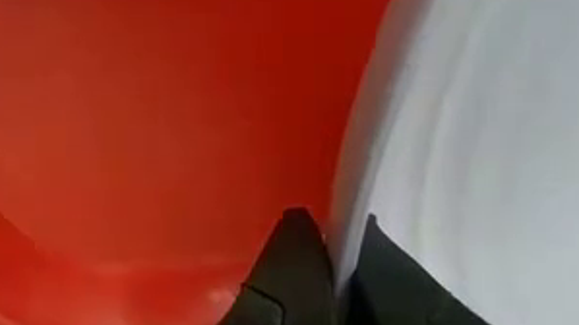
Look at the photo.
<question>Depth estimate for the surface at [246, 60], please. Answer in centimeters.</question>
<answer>Its depth is about 18.8cm.</answer>
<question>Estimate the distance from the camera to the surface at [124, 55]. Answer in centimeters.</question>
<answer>Somewhere near 17.7cm.</answer>
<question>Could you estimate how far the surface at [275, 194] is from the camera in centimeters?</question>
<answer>It's 21.1cm away.</answer>
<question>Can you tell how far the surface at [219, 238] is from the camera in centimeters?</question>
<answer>Estimated at 21.1cm.</answer>
